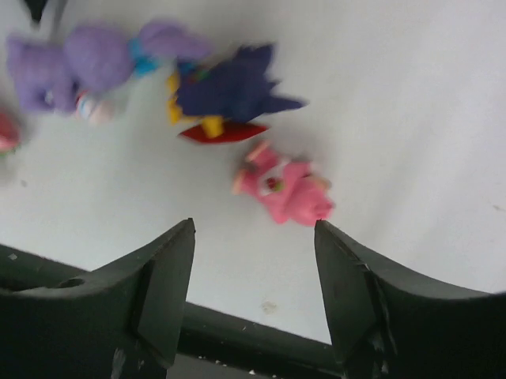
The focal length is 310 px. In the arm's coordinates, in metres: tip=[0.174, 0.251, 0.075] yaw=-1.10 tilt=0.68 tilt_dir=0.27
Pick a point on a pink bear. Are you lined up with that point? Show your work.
Pink bear: pixel (288, 192)
Going straight down, the gripper lands at: (239, 195)
Offset right in the image ≈ 0.027 m
Offset up in the image ≈ 0.007 m
Image right, in the arm's axes = (cos(yaw), sin(yaw)) = (cos(-1.10), sin(-1.10)) = (0.454, -0.891)
Image up, in the arm's axes = (-sin(yaw), cos(yaw)) = (0.891, 0.454)
Move = offset right * image right + offset up * image up = 0.027 * (0.454, -0.891) + 0.007 * (0.891, 0.454) = (0.018, -0.021) m
New position = tip + move = (0.174, 0.251) + (0.018, -0.021) = (0.192, 0.230) m
Distance to move = sqrt(0.018^2 + (-0.021)^2) = 0.028 m
Lined up (within 0.02 m)? 0.028 >= 0.02, so no
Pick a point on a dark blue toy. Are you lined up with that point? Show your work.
Dark blue toy: pixel (233, 90)
Going straight down, the gripper lands at: (239, 195)
Offset right in the image ≈ -0.006 m
Offset up in the image ≈ 0.066 m
Image right, in the arm's axes = (cos(yaw), sin(yaw)) = (cos(-1.10), sin(-1.10)) = (0.454, -0.891)
Image up, in the arm's axes = (-sin(yaw), cos(yaw)) = (0.891, 0.454)
Move = offset right * image right + offset up * image up = -0.006 * (0.454, -0.891) + 0.066 * (0.891, 0.454) = (0.056, 0.035) m
New position = tip + move = (0.174, 0.251) + (0.056, 0.035) = (0.230, 0.286) m
Distance to move = sqrt(0.056^2 + 0.035^2) = 0.066 m
Lined up (within 0.02 m)? 0.066 >= 0.02, so no
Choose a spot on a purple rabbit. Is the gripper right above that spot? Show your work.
Purple rabbit: pixel (80, 64)
Going straight down, the gripper lands at: (239, 195)
Offset right in the image ≈ -0.079 m
Offset up in the image ≈ 0.077 m
Image right, in the arm's axes = (cos(yaw), sin(yaw)) = (cos(-1.10), sin(-1.10)) = (0.454, -0.891)
Image up, in the arm's axes = (-sin(yaw), cos(yaw)) = (0.891, 0.454)
Move = offset right * image right + offset up * image up = -0.079 * (0.454, -0.891) + 0.077 * (0.891, 0.454) = (0.033, 0.105) m
New position = tip + move = (0.174, 0.251) + (0.033, 0.105) = (0.207, 0.356) m
Distance to move = sqrt(0.033^2 + 0.105^2) = 0.110 m
Lined up (within 0.02 m)? 0.110 >= 0.02, so no
